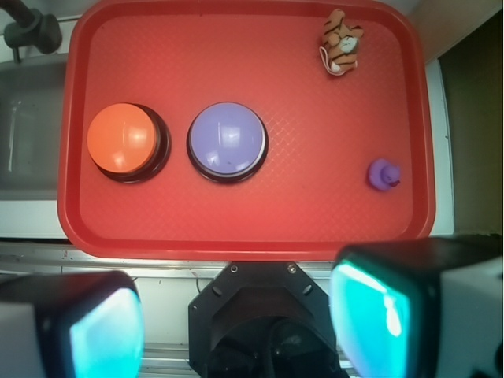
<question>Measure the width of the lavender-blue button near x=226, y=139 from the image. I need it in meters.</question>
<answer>The lavender-blue button near x=226, y=139: about 0.080 meters.</answer>
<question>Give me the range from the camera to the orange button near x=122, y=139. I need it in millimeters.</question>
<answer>Approximately 251 millimeters.</answer>
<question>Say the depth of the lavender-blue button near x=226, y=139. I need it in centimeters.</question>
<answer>25.9 centimeters from the camera.</answer>
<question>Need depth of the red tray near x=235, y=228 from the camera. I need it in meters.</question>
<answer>About 0.285 meters.</answer>
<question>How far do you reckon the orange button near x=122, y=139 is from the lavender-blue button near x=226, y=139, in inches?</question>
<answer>I'd say 4.0 inches.</answer>
